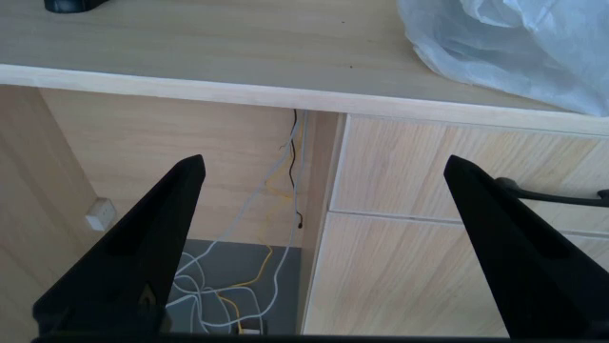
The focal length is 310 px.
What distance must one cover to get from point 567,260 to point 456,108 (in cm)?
20.4

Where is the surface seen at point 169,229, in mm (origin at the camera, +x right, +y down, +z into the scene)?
(-40, 16, 94)

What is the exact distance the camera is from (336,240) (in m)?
0.389

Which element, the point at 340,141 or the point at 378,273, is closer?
the point at 340,141

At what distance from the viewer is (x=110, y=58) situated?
0.272 m

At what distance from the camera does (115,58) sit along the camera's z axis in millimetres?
273

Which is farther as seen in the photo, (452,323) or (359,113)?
(452,323)

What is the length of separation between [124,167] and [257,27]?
0.791 m

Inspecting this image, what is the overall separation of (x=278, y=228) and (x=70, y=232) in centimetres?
63.0

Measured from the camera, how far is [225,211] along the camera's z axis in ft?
3.503

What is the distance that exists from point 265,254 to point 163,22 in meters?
0.906

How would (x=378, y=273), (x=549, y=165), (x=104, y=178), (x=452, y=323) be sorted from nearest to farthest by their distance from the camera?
(x=549, y=165)
(x=378, y=273)
(x=452, y=323)
(x=104, y=178)

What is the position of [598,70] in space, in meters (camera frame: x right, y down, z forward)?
(0.223, -0.081, 0.228)

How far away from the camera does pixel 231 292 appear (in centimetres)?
103.7

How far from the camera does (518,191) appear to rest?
0.303 metres

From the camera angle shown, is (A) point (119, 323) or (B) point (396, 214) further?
(B) point (396, 214)

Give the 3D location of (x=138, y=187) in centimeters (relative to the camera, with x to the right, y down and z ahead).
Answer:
(-53.5, 3.3, 100.7)

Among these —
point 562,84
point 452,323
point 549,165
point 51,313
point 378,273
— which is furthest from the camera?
point 452,323

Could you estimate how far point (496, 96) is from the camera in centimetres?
26.3

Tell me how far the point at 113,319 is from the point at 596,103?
0.339 metres

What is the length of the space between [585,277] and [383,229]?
0.297 metres

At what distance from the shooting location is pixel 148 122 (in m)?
0.825

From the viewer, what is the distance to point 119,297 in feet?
0.219
